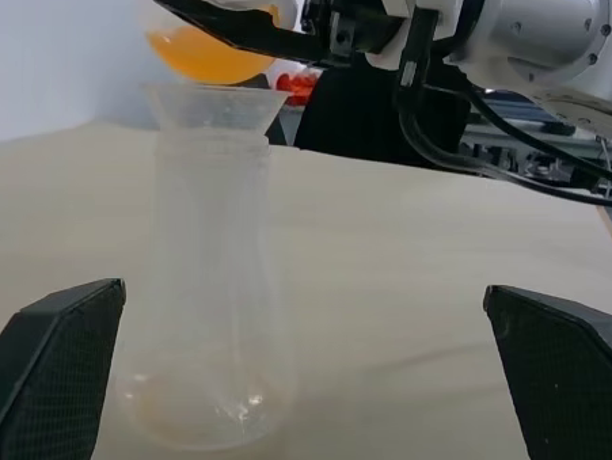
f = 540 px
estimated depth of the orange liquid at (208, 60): 29.4 centimeters.
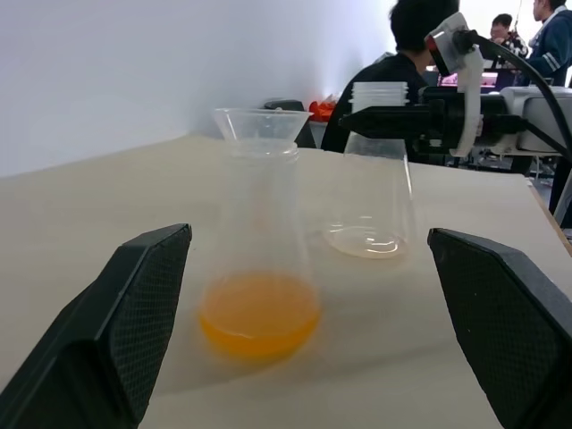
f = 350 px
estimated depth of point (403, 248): 39.3 centimeters.
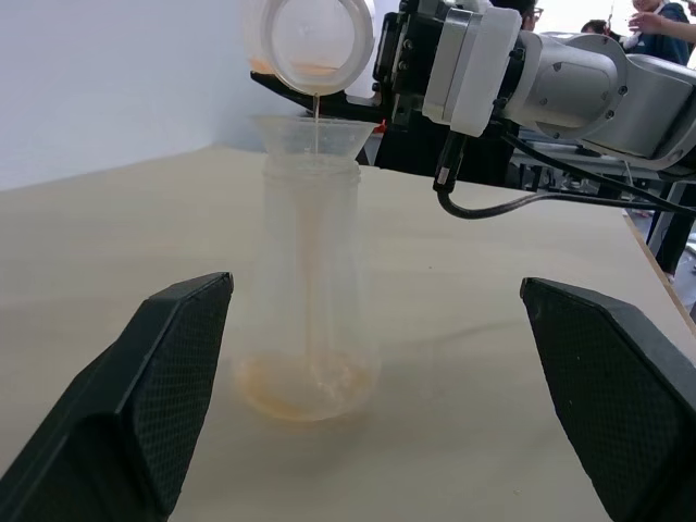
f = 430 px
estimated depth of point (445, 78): 20.0 centimeters.
